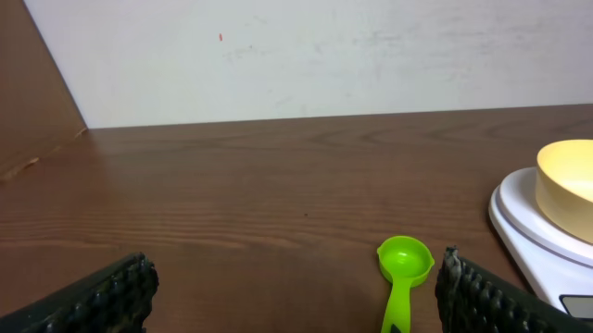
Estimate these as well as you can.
how far in front of the tool tip is the white scale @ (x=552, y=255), along the approach
[cm] 12.6 centimetres
What advance is still needed to bring the fingertips level with the scoop @ (x=406, y=262) (cm)? 14.0 centimetres
27 centimetres forward along the gripper axis — would that still leave it short of the pale-yellow bowl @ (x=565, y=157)? No
how far is the pale-yellow bowl off the gripper centerline, left or right (cm)? Right: 26.5 centimetres
